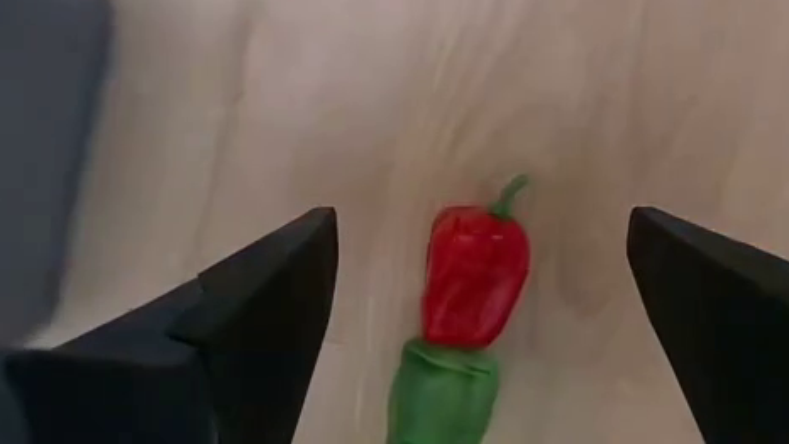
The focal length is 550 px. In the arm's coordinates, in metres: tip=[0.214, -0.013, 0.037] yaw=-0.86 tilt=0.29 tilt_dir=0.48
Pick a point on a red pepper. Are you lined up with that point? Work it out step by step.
Red pepper: pixel (478, 271)
Spot straight below the gripper: (464, 210)
Gap right in the picture ~ 0.003 m
Gap up in the picture ~ -0.015 m
Picture right, in the arm's axes = (cos(yaw), sin(yaw)) = (cos(-0.86), sin(-0.86)) = (0.652, -0.758)
Picture up, in the arm's axes = (-sin(yaw), cos(yaw)) = (0.758, 0.652)
Move = gap right * picture right + gap up * picture up = 0.003 * (0.652, -0.758) + (-0.015) * (0.758, 0.652) = (-0.009, -0.012) m
Target = tip + move = (0.214, -0.013) + (-0.009, -0.012) = (0.205, -0.025) m
Length of the move = sqrt((-0.009)**2 + (-0.012)**2) = 0.015 m
Lined up (within 0.02 m)? 0.015 < 0.02, so yes
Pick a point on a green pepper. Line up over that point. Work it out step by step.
Green pepper: pixel (444, 395)
Spot straight below the gripper: (464, 210)
Gap right in the picture ~ -0.005 m
Gap up in the picture ~ -0.050 m
Picture right, in the arm's axes = (cos(yaw), sin(yaw)) = (cos(-0.86), sin(-0.86)) = (0.652, -0.758)
Picture up, in the arm's axes = (-sin(yaw), cos(yaw)) = (0.758, 0.652)
Move = gap right * picture right + gap up * picture up = -0.005 * (0.652, -0.758) + (-0.050) * (0.758, 0.652) = (-0.041, -0.029) m
Target = tip + move = (0.214, -0.013) + (-0.041, -0.029) = (0.173, -0.042) m
Length of the move = sqrt((-0.041)**2 + (-0.029)**2) = 0.050 m
Already lined up (within 0.02 m)? 0.050 >= 0.02, so no
